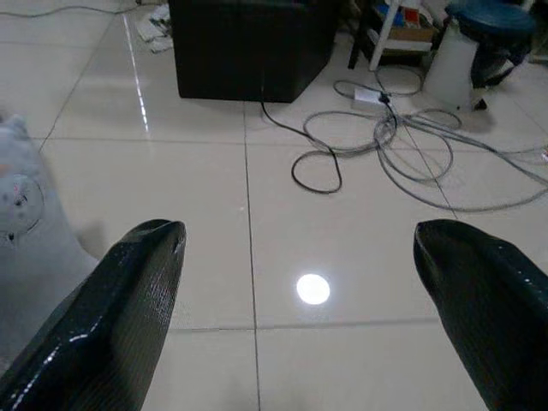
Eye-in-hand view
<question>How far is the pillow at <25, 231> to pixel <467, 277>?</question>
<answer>Straight line: 496 millimetres.</answer>
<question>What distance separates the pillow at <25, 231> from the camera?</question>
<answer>The depth is 430 millimetres.</answer>
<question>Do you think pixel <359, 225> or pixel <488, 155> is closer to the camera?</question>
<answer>Pixel <359, 225>, it seems.</answer>
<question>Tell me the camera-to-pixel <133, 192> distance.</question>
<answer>It's 838 millimetres away.</answer>
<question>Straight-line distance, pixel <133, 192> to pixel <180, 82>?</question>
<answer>Roughly 418 millimetres in a straight line.</answer>
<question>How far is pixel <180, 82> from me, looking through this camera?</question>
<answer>About 1070 millimetres from the camera.</answer>
